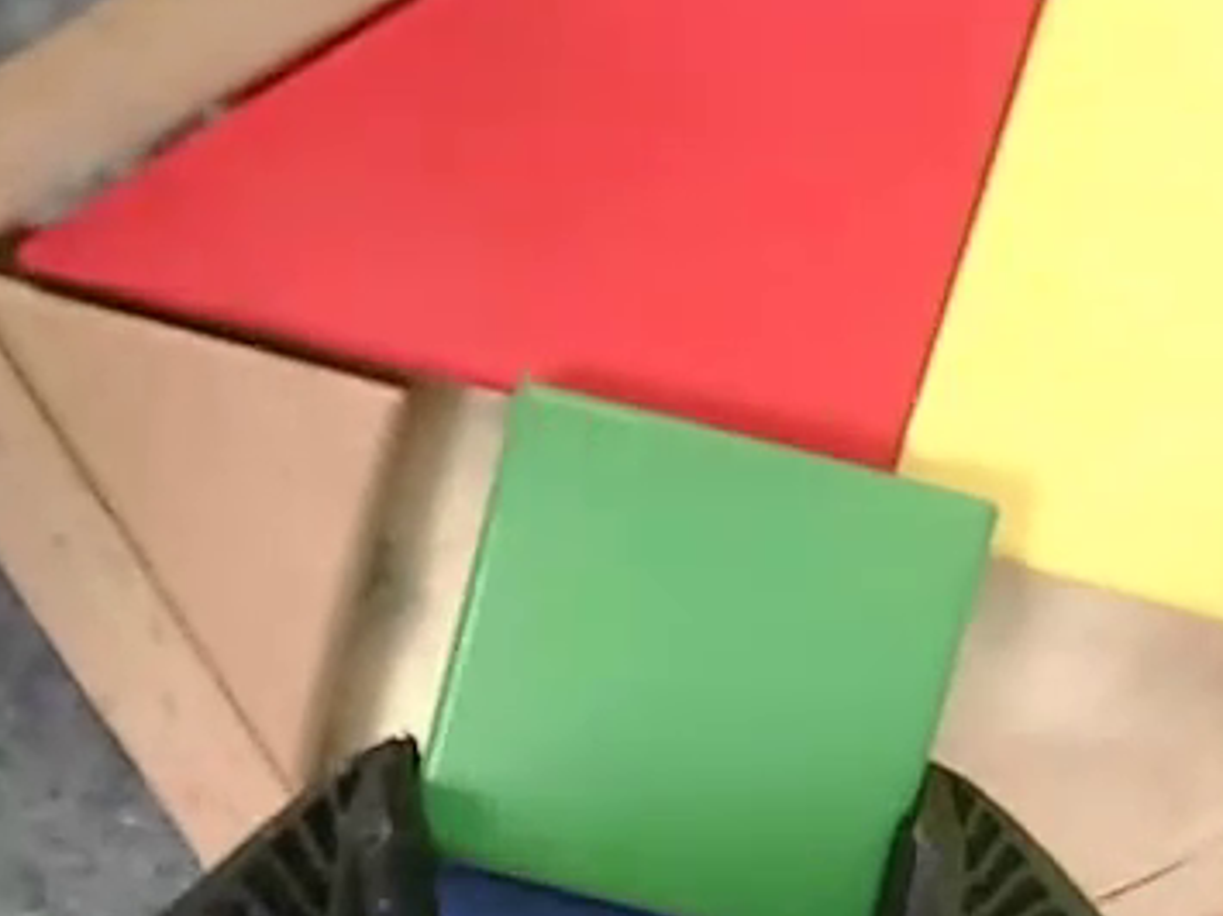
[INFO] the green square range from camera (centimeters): 11.6
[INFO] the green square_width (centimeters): 3.7
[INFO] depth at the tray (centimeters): 11.9
